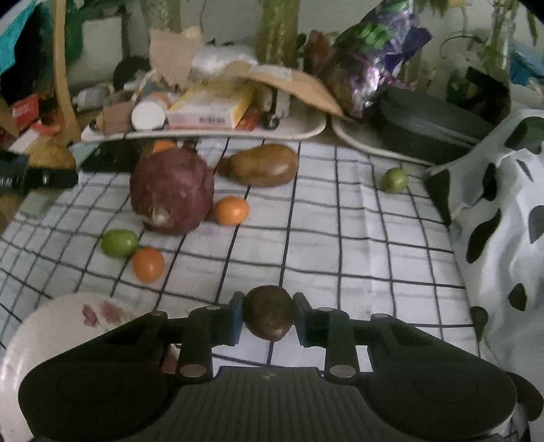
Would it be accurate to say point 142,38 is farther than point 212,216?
Yes

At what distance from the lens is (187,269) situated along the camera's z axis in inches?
8.08

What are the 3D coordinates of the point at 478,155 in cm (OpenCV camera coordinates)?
(24.4, -9.5, 21.1)

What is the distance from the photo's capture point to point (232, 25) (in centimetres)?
67.6

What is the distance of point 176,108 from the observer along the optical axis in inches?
12.96

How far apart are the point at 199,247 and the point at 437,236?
0.237 meters

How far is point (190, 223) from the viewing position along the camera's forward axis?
8.04 inches

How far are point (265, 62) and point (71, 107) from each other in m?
0.681

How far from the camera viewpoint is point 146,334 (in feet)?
0.237

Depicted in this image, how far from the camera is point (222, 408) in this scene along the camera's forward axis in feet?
0.144

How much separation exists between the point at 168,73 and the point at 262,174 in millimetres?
253

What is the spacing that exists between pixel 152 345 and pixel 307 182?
0.238 meters

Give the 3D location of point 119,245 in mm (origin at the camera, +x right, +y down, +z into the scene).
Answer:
(-132, 8, 198)

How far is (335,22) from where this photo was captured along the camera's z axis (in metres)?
0.616

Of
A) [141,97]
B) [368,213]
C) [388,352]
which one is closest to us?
[388,352]

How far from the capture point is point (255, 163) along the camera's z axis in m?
0.244

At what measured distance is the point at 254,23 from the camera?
2.165ft

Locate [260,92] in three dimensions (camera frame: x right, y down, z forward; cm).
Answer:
(-1.4, -22.1, 34.8)

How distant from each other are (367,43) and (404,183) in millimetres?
206

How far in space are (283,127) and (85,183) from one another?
0.294 meters

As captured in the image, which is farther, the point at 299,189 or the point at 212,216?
the point at 299,189

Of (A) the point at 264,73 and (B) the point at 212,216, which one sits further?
(A) the point at 264,73

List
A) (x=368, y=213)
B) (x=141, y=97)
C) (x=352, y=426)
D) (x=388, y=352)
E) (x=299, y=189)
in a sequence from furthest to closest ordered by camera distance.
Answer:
(x=141, y=97), (x=299, y=189), (x=368, y=213), (x=388, y=352), (x=352, y=426)
